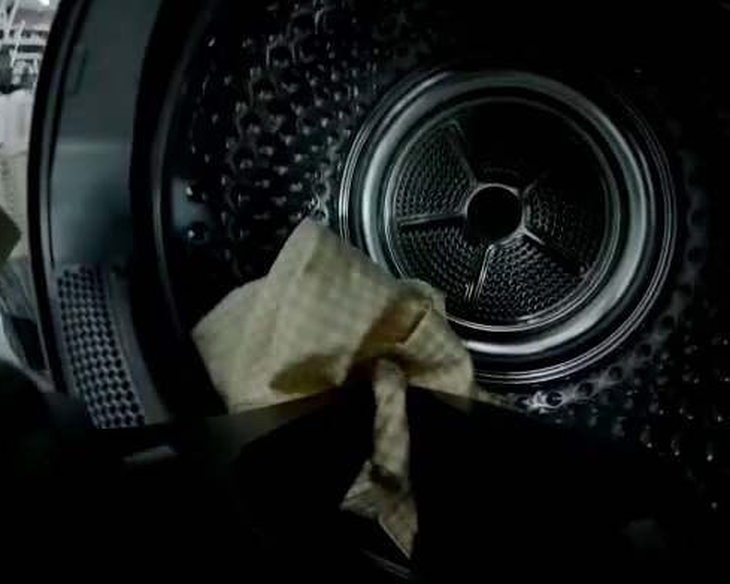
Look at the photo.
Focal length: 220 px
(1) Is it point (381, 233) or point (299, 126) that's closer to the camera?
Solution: point (299, 126)
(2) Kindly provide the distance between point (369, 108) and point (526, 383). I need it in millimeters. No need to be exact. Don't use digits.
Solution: five hundred twenty-four millimetres
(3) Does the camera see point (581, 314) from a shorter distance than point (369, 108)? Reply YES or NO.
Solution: YES
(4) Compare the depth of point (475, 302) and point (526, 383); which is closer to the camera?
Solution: point (526, 383)
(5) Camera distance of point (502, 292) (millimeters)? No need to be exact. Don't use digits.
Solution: three hundred twenty-six millimetres
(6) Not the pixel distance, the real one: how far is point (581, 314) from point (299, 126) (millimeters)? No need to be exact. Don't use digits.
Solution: five hundred four millimetres
